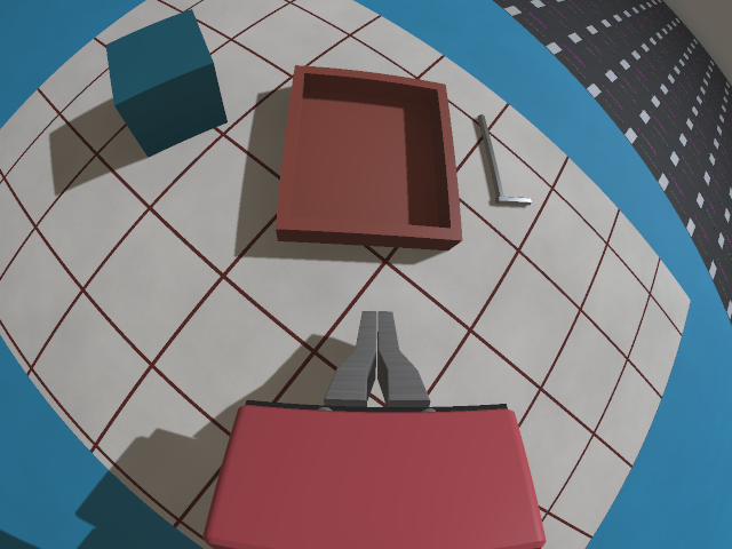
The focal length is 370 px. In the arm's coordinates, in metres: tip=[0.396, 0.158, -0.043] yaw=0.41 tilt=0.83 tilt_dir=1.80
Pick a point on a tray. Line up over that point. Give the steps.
Tray: pixel (368, 161)
Spot straight below the gripper: (371, 328)
Offset right in the image ≈ -0.003 m
Offset up in the image ≈ 0.090 m
Image right, in the arm's axes = (cos(yaw), sin(yaw)) = (cos(0.41), sin(0.41)) = (0.917, 0.399)
Image up, in the arm's axes = (-sin(yaw), cos(yaw)) = (-0.399, 0.917)
Move = offset right × image right + offset up × image up = -0.003 × (0.917, 0.399) + 0.090 × (-0.399, 0.917) = (-0.039, 0.081) m
New position = tip + move = (0.396, 0.158) + (-0.039, 0.081) = (0.357, 0.239) m
Distance to move = √((-0.039)² + 0.081²) = 0.090 m
Lined up to begin with (within 0.02 m)? 0.090 ≥ 0.02, so no
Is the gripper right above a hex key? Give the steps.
Hex key: pixel (495, 170)
Spot straight below the gripper: (371, 328)
Offset right in the image ≈ 0.075 m
Offset up in the image ≈ 0.095 m
Image right, in the arm's axes = (cos(yaw), sin(yaw)) = (cos(0.41), sin(0.41)) = (0.917, 0.399)
Image up, in the arm's axes = (-sin(yaw), cos(yaw)) = (-0.399, 0.917)
Move = offset right × image right + offset up × image up = 0.075 × (0.917, 0.399) + 0.095 × (-0.399, 0.917) = (0.031, 0.117) m
New position = tip + move = (0.396, 0.158) + (0.031, 0.117) = (0.427, 0.275) m
Distance to move = √(0.031² + 0.117²) = 0.121 m
Lined up (within 0.02 m)? 0.121 ≥ 0.02, so no
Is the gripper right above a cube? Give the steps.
Cube: pixel (165, 82)
Spot straight below the gripper: (371, 328)
Offset right in the image ≈ -0.107 m
Offset up in the image ≈ 0.100 m
Image right, in the arm's axes = (cos(yaw), sin(yaw)) = (cos(0.41), sin(0.41)) = (0.917, 0.399)
Image up, in the arm's axes = (-sin(yaw), cos(yaw)) = (-0.399, 0.917)
Move = offset right × image right + offset up × image up = -0.107 × (0.917, 0.399) + 0.100 × (-0.399, 0.917) = (-0.138, 0.049) m
New position = tip + move = (0.396, 0.158) + (-0.138, 0.049) = (0.258, 0.207) m
Distance to move = √((-0.138)² + 0.049²) = 0.146 m
Lined up (within 0.02 m)? 0.146 ≥ 0.02, so no
